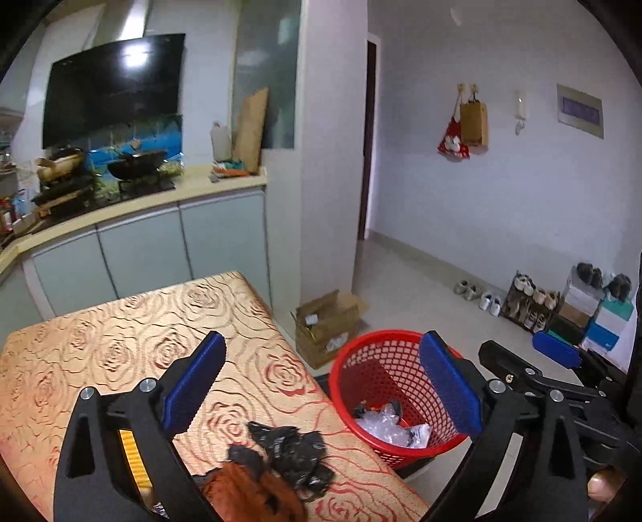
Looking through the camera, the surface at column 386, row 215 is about 90.0 inches away.
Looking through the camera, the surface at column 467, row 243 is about 67.1 inches away.
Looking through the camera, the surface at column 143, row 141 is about 38.7 inches away.
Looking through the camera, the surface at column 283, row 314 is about 49.3 inches away.
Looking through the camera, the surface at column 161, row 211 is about 30.9 inches away.
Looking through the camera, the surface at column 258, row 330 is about 13.5 inches away.
